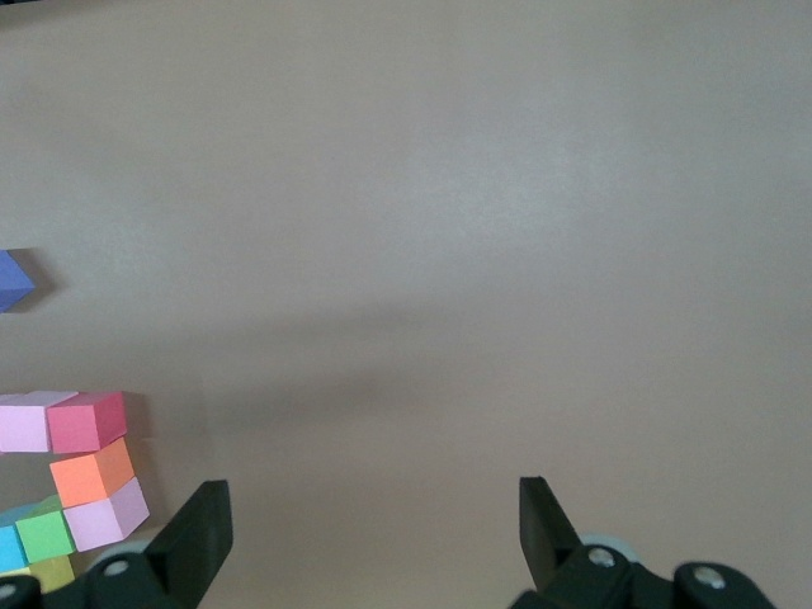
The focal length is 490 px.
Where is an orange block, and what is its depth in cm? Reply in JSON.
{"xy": [85, 478], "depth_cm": 61.0}
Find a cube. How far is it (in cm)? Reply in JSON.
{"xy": [89, 419], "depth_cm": 60.0}
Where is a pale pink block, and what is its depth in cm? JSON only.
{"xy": [99, 523], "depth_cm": 61.8}
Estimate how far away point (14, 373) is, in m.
0.66
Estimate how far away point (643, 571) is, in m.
0.11
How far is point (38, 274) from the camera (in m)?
0.64
